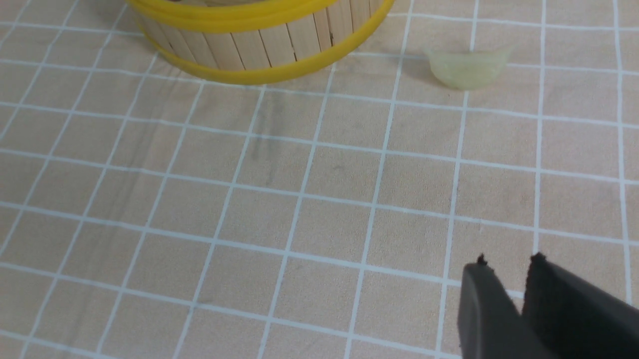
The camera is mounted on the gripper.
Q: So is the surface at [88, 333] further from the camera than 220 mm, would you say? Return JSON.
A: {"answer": true}
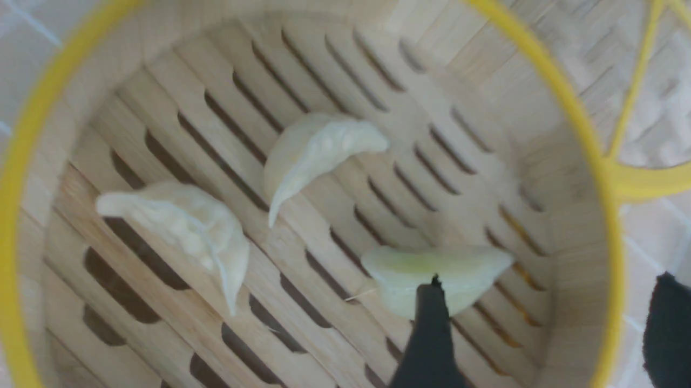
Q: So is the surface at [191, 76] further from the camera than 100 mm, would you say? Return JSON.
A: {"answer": true}
